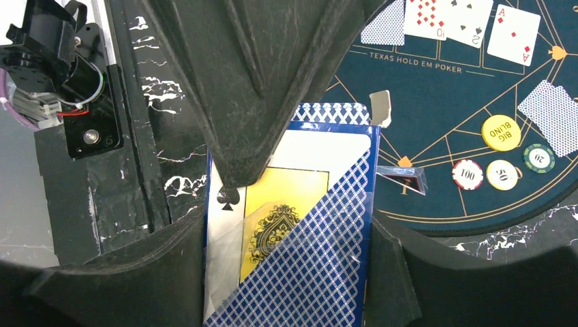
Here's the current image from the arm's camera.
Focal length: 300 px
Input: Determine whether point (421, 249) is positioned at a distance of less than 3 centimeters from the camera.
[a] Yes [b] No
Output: b
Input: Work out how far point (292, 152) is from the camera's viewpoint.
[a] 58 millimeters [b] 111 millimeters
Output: b
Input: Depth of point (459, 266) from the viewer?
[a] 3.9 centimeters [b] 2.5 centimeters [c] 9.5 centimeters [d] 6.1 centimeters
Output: d
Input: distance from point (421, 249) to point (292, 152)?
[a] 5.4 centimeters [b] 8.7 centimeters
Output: a
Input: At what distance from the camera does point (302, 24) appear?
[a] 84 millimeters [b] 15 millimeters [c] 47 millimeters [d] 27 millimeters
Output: a
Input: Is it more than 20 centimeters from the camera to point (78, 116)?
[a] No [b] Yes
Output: b
